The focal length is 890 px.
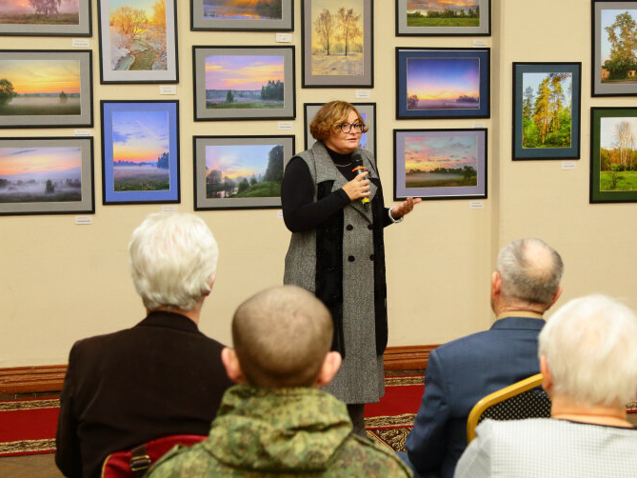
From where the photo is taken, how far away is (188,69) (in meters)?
6.74

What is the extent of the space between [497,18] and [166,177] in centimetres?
289

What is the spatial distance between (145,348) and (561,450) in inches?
43.4

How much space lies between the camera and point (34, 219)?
21.8ft

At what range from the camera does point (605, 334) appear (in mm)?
1907

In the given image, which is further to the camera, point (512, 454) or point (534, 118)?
point (534, 118)

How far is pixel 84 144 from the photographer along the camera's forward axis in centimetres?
665

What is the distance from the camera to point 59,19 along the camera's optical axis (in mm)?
6546

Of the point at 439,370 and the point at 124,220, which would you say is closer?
the point at 439,370

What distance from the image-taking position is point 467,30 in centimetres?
705

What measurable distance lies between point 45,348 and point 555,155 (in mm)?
4220

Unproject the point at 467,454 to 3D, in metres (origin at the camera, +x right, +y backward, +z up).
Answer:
(0.32, -1.93, -0.47)

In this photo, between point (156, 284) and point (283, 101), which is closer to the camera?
point (156, 284)

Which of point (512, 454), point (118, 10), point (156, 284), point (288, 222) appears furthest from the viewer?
point (118, 10)

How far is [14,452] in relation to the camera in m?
5.30

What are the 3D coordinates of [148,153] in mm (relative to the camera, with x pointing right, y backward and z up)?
(-1285, -6728, 643)

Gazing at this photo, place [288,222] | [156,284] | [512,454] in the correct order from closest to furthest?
1. [512,454]
2. [156,284]
3. [288,222]

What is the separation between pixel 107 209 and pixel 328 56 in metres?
2.06

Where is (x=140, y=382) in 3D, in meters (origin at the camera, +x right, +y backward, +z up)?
(-0.46, -2.31, -0.37)

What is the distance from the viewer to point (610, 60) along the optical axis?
7078 mm

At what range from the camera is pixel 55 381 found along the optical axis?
6673 mm

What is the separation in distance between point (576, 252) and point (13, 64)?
4.58 meters

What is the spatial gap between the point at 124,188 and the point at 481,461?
206 inches
